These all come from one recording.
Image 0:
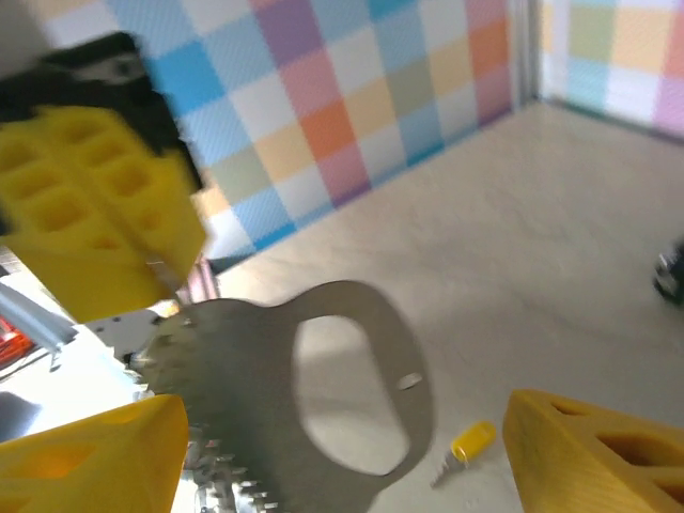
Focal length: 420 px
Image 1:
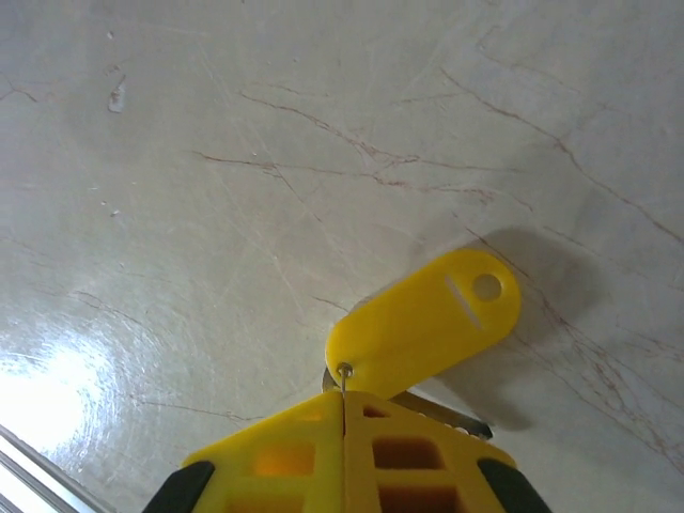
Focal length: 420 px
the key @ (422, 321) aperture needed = 22 mm
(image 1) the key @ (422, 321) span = 48 mm
